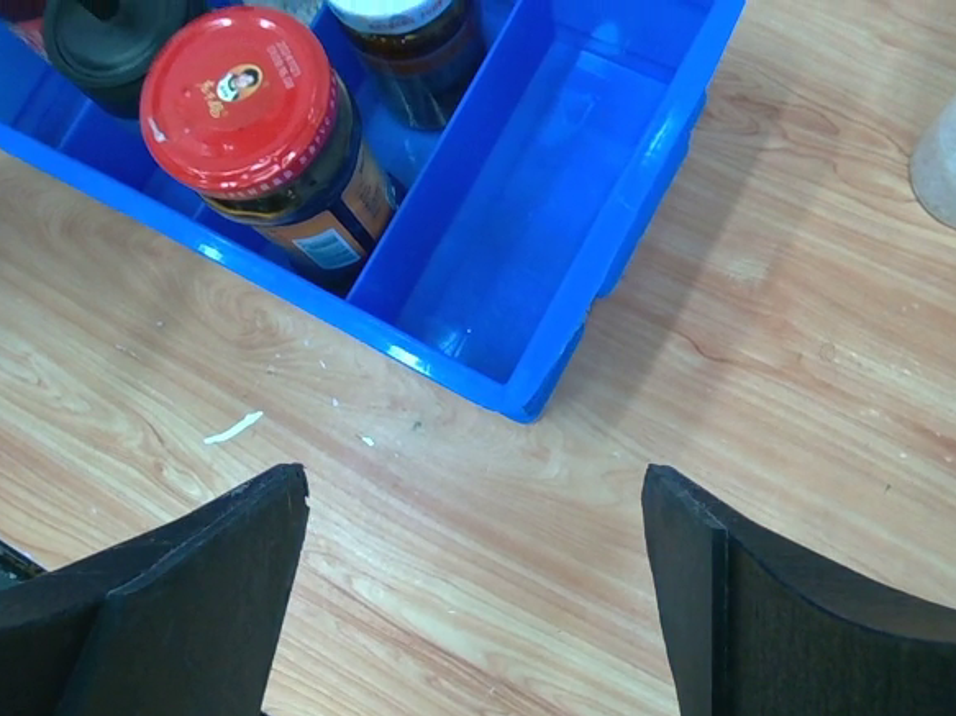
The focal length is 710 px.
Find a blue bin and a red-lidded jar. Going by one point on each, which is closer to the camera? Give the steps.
Blue bin: pixel (543, 176), depth ≈ 35.5 cm
Red-lidded jar: pixel (248, 110), depth ≈ 22.4 cm
Compare the depths: 22.4 < 35.5
Closer: red-lidded jar
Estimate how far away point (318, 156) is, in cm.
23.0
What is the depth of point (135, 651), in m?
0.082
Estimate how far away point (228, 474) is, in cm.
35.6
